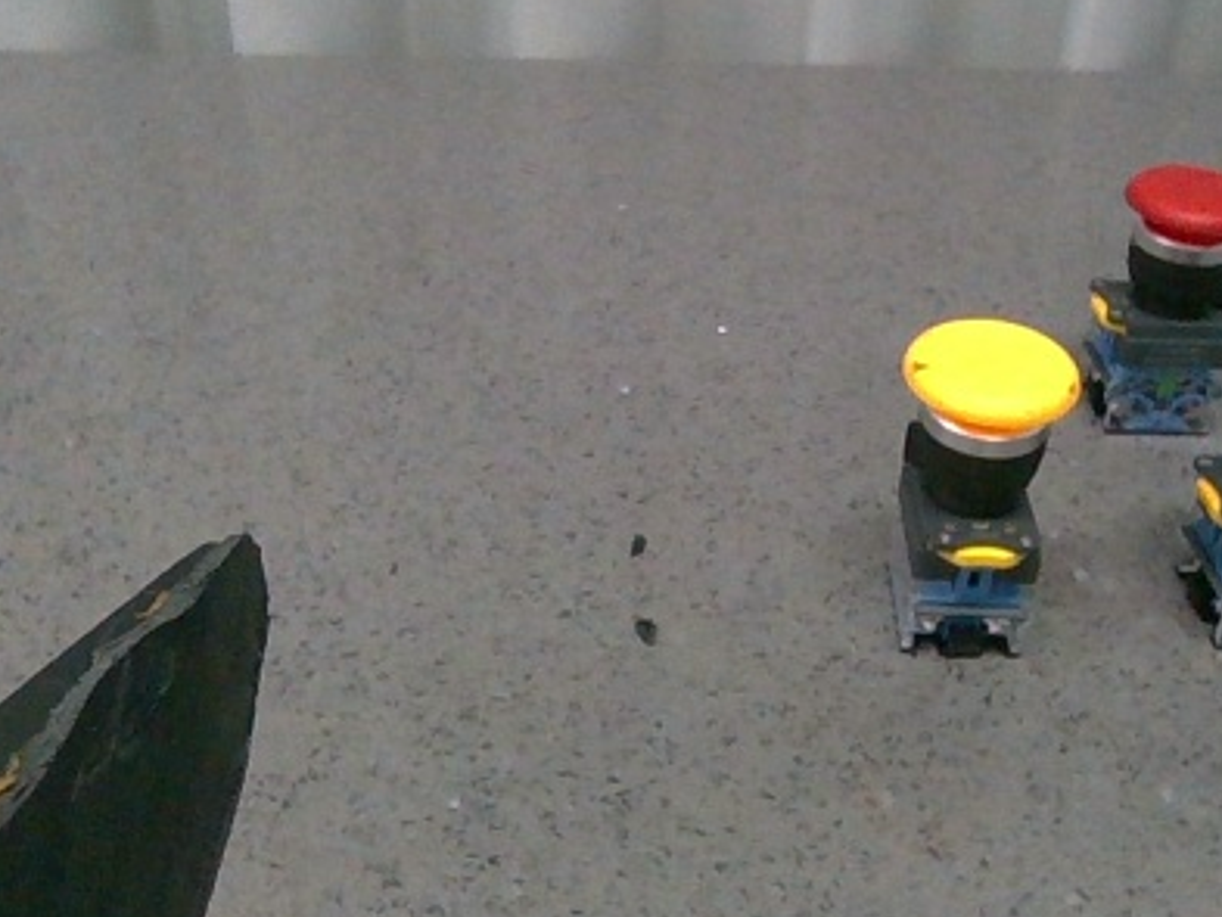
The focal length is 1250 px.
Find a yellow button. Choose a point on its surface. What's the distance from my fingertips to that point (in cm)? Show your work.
Where the fingertips would meet: pixel (751, 566), depth ≈ 10.2 cm
Yellow button: pixel (993, 377), depth ≈ 27.3 cm
Forward = object depth - fingertip depth = 27.3 - 10.2 = 17.1 cm
Right of the fingertips ≈ 6.8 cm
Down from the fingertips ≈ -0.5 cm
Distance = sqrt(forward^2 + right^2 + down^2) = sqrt(17.1^2 + 6.8^2 + (-0.5)^2) = 18.4 cm
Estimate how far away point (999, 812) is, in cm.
25.9
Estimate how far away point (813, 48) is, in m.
0.68
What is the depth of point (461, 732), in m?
0.28
